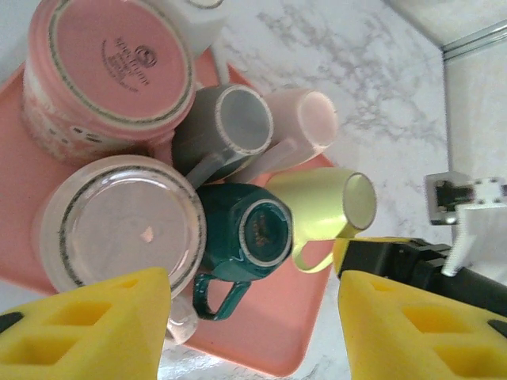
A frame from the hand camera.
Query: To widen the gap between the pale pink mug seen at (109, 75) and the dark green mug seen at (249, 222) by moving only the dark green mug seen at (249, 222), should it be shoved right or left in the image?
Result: right
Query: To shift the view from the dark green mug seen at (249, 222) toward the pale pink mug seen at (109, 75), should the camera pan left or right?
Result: left
